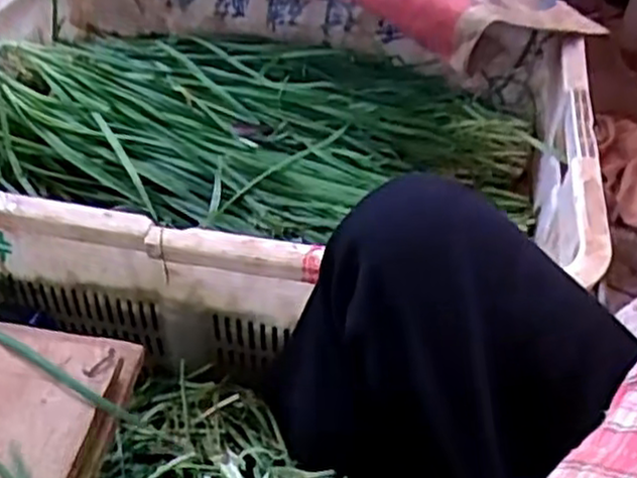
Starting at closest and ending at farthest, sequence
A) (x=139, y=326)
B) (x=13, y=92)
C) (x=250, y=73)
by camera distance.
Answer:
(x=139, y=326), (x=13, y=92), (x=250, y=73)

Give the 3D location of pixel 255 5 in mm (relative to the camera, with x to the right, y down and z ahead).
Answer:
(-75, -278, 895)

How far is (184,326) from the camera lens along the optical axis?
2.222ft

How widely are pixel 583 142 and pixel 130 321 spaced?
44.1cm

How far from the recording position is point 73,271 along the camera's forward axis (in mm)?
660

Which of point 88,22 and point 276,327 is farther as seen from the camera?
point 88,22

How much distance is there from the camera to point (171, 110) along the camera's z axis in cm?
80.1

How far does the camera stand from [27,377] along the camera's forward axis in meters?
0.44

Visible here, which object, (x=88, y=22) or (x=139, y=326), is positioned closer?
(x=139, y=326)

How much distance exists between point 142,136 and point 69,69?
12.1 centimetres

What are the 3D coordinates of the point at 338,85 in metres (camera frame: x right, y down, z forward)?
(0.022, -0.170, 0.836)

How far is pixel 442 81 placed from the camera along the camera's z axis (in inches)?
34.34

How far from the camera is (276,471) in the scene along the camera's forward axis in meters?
0.56

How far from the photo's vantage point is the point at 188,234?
575mm

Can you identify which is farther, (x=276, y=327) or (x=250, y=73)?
(x=250, y=73)

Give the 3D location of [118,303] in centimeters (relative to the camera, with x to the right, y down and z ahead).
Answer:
(-18.2, 5.8, 67.7)

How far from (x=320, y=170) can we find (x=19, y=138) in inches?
12.18

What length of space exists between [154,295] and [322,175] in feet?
0.71

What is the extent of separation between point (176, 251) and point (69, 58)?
1.125 ft

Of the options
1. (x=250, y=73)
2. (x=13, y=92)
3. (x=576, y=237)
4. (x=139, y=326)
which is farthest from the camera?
(x=250, y=73)

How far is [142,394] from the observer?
71.7cm

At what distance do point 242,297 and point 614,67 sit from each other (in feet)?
1.91

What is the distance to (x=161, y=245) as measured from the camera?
1.892ft
